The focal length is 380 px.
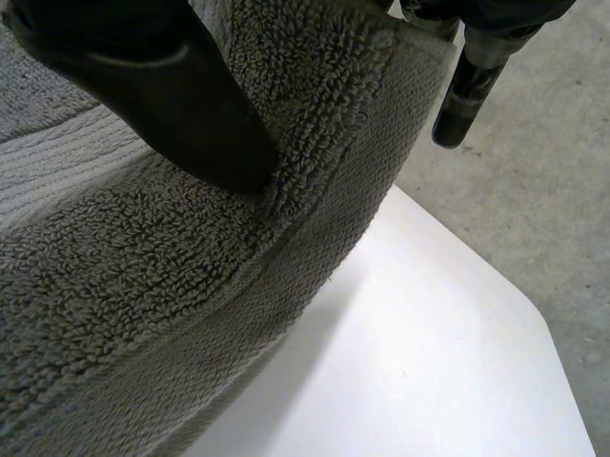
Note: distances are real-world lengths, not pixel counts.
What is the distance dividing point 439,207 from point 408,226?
0.101 metres

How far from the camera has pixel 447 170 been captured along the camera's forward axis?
55.7cm

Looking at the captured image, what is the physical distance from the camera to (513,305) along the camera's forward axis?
19.78 inches

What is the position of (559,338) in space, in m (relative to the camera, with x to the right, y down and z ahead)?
(0.389, 0.171, 0.562)

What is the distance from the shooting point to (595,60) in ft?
1.497

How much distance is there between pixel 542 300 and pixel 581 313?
53mm

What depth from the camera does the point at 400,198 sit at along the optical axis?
566mm

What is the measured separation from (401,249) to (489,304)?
135 millimetres

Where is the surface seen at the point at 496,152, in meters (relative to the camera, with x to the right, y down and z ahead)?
(0.274, -0.102, 0.526)

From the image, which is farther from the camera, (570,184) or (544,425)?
(570,184)

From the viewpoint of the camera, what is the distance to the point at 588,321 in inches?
21.26

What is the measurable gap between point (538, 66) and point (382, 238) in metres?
0.307

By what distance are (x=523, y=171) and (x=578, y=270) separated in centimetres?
16.2

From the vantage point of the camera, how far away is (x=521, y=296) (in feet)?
1.789

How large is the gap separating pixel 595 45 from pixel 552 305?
35.3 centimetres

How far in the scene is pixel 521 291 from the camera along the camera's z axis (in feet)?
1.848

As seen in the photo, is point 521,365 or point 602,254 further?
point 602,254

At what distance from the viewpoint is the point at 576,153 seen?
0.490 metres

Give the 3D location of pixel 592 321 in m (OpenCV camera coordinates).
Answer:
(0.421, 0.139, 0.538)

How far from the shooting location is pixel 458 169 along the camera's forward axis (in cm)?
55.1
